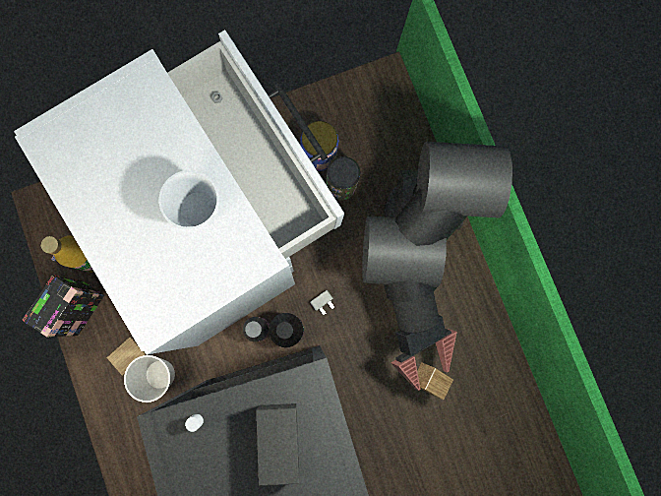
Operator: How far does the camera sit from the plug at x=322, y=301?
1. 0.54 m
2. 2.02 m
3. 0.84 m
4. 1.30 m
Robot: 4
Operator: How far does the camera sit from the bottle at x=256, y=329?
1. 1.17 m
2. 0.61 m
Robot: 1
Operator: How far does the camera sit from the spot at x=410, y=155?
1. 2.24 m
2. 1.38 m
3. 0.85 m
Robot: 2
